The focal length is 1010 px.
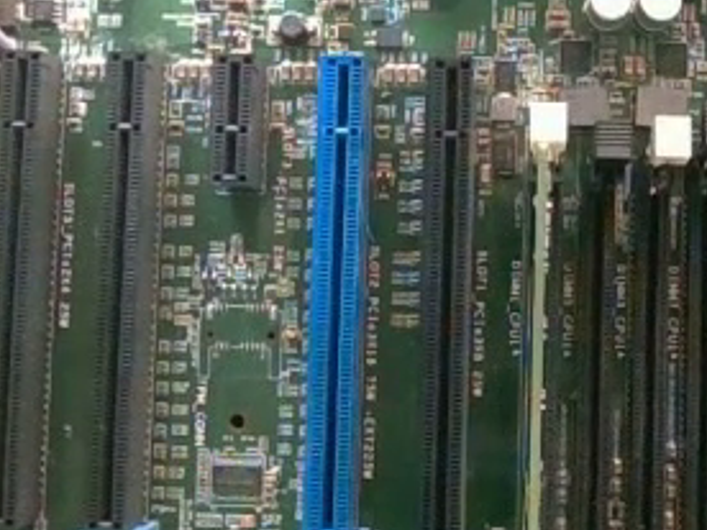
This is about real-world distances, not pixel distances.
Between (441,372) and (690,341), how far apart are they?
0.05 metres

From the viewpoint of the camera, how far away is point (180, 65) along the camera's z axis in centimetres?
20.4

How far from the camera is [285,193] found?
0.657 feet

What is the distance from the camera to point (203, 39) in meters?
0.20

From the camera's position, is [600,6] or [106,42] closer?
[600,6]

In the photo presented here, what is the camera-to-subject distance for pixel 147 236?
0.20 m

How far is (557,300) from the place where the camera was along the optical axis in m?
0.19

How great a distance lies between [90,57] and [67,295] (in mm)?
47

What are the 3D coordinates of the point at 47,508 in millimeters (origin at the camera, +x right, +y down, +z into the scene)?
(-58, 47, 205)

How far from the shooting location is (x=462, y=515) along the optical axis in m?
0.19

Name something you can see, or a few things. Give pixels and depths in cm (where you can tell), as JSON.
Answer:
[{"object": "ram", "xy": [544, 357]}, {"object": "white latch", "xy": [549, 131], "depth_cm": 17.5}]

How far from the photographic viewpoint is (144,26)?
205 millimetres

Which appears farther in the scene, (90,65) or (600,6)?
(90,65)

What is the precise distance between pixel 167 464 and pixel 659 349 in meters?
0.10

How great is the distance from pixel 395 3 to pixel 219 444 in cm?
9.3

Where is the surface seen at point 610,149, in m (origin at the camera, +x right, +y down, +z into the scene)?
(0.045, -0.020, 0.173)

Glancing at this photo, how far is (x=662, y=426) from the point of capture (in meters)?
0.19
